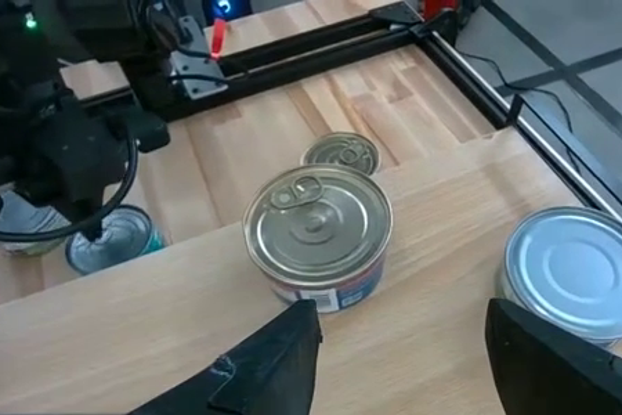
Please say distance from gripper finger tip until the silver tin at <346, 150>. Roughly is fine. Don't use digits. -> Sixteen inches.
